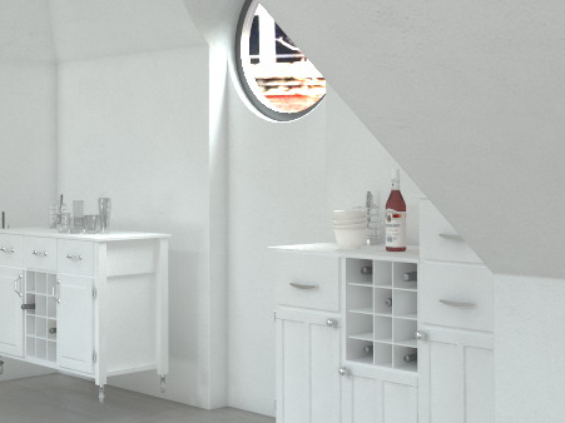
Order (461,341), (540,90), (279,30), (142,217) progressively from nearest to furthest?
(540,90) < (461,341) < (142,217) < (279,30)

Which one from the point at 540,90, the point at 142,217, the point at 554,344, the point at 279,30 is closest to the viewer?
the point at 540,90

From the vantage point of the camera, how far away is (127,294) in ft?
18.0

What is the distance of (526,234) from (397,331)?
40.9 inches

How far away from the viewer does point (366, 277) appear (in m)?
4.48

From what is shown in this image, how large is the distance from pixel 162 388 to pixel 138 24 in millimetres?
1901

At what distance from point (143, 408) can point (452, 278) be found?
231cm

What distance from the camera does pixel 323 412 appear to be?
450 centimetres

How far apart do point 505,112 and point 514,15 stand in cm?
39

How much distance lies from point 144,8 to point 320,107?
1108 mm

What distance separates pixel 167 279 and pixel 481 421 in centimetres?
210

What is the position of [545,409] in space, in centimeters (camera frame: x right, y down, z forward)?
(81, 61, 355)

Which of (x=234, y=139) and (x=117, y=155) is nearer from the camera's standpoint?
(x=234, y=139)

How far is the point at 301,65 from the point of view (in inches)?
1668

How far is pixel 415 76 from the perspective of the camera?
9.41ft

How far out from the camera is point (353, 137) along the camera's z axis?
5002 millimetres

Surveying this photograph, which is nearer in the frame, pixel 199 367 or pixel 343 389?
pixel 343 389

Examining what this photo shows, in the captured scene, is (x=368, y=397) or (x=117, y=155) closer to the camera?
(x=368, y=397)

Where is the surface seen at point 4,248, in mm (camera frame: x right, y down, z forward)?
(-1487, 199, 5877)

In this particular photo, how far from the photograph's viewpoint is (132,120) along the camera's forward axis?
6.13 m

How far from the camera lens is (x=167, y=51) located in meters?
5.89

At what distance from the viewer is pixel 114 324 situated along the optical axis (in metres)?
5.43

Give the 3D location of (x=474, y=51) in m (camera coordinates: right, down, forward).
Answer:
(0.46, -0.38, 2.67)
